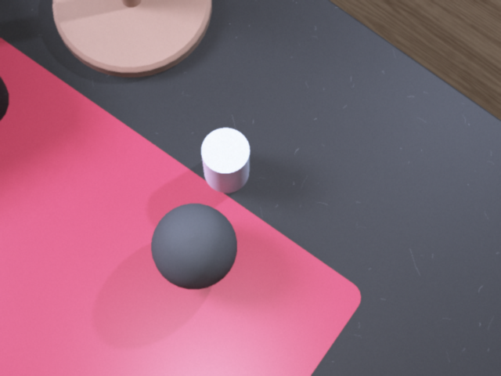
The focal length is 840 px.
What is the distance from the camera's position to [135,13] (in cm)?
62.4

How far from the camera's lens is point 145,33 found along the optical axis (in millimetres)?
619

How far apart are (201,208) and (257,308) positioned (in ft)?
0.269

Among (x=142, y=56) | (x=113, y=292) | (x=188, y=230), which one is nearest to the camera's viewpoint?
(x=188, y=230)

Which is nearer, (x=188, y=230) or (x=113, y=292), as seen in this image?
(x=188, y=230)

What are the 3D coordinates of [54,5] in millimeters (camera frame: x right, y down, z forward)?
(-146, -136, 627)

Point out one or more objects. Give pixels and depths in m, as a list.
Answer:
- cylinder [225, 160]: 0.558 m

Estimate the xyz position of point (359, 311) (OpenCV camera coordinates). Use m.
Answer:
(0.074, 0.084, 0.571)

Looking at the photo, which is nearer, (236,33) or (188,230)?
(188,230)

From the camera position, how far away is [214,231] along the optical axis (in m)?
0.533

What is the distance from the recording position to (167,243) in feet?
1.743

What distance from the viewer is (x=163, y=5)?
627mm

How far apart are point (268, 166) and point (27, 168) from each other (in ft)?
0.566

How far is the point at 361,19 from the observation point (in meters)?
1.643

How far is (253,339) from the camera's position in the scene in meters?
0.564

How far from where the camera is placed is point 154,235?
1.785ft

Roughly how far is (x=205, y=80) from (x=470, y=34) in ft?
3.717

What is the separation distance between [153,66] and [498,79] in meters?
1.138
